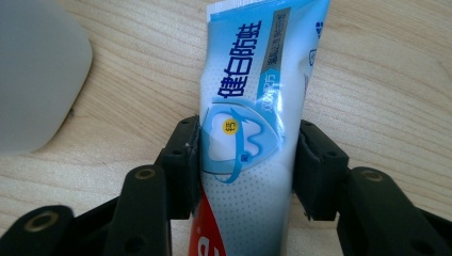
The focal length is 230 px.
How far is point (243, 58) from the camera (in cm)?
9.3
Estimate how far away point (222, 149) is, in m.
0.07
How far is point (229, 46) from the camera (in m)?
0.09
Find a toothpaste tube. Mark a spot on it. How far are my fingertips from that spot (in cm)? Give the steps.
Where the fingertips would meet: pixel (243, 141), depth ≈ 11.2 cm
Toothpaste tube: pixel (264, 32), depth ≈ 10.0 cm
Forward = object depth - fingertip depth = 10.0 - 11.2 = -1.2 cm
Right of the fingertips ≈ 0.8 cm
Down from the fingertips ≈ -4.8 cm
Distance = sqrt(forward^2 + right^2 + down^2) = sqrt((-1.2)^2 + 0.8^2 + (-4.8)^2) = 5.0 cm
